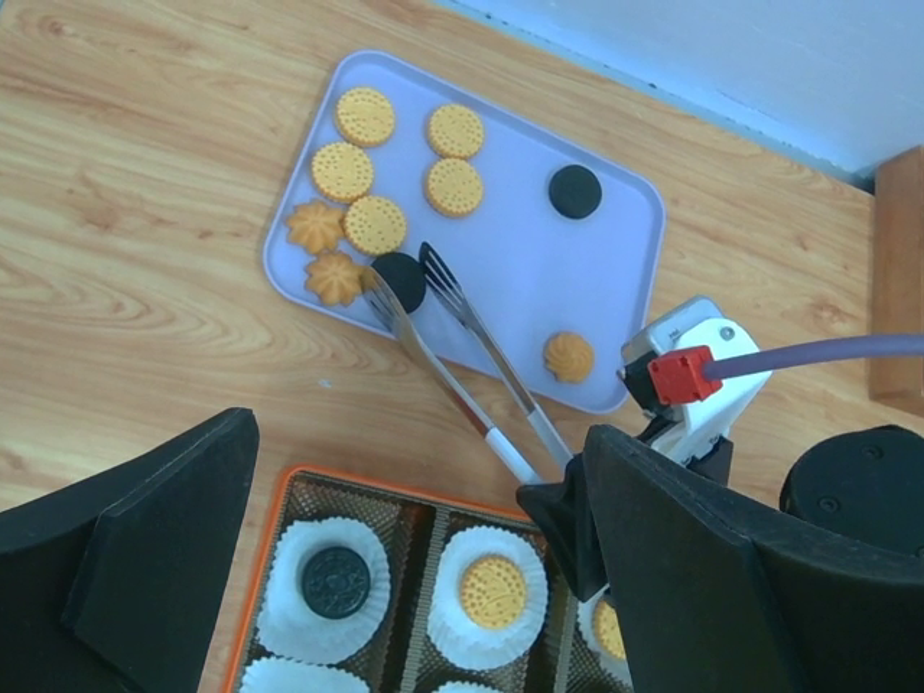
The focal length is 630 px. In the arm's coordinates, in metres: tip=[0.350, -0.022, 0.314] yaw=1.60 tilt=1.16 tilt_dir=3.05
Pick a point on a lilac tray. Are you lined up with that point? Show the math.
Lilac tray: pixel (552, 273)
Going straight down, the gripper lands at: (301, 485)
Error right in the picture ≈ 0.193 m
Error up in the picture ≈ 0.179 m
Picture right, in the arm's axes = (cos(yaw), sin(yaw)) = (cos(1.60), sin(1.60)) = (-0.029, 1.000)
Picture up, in the arm's axes = (-sin(yaw), cos(yaw)) = (-1.000, -0.029)
Move = error right × picture right + error up × picture up = 0.193 × (-0.029, 1.000) + 0.179 × (-1.000, -0.029) = (-0.185, 0.188) m
New position = tip + move = (0.350, -0.022) + (-0.185, 0.188) = (0.165, 0.166) m
Distance to move = √((-0.185)² + 0.188²) = 0.264 m
Lined up (within 0.02 m)? 0.264 ≥ 0.02, so no
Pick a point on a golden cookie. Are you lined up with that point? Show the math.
Golden cookie: pixel (344, 173)
Going straight down, the gripper lands at: (301, 485)
Error right in the picture ≈ 0.015 m
Error up in the picture ≈ 0.230 m
Picture right, in the arm's axes = (cos(yaw), sin(yaw)) = (cos(1.60), sin(1.60)) = (-0.029, 1.000)
Picture up, in the arm's axes = (-sin(yaw), cos(yaw)) = (-1.000, -0.029)
Move = error right × picture right + error up × picture up = 0.015 × (-0.029, 1.000) + 0.230 × (-1.000, -0.029) = (-0.230, 0.008) m
New position = tip + move = (0.350, -0.022) + (-0.230, 0.008) = (0.120, -0.014) m
Distance to move = √((-0.230)² + 0.008²) = 0.230 m
Lined up (within 0.02 m)? 0.230 ≥ 0.02, so no
